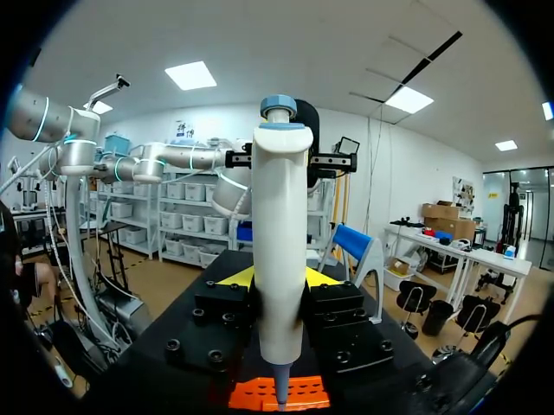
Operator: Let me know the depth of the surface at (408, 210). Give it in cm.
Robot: Approximately 276.9 cm.
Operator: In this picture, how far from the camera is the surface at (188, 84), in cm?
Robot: It's about 195.4 cm away.
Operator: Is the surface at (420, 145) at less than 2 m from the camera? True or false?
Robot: false
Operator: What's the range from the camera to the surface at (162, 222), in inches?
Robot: Somewhere near 87.1 in.
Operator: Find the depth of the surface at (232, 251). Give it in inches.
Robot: It's 41.9 in away.
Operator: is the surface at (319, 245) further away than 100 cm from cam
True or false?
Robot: true
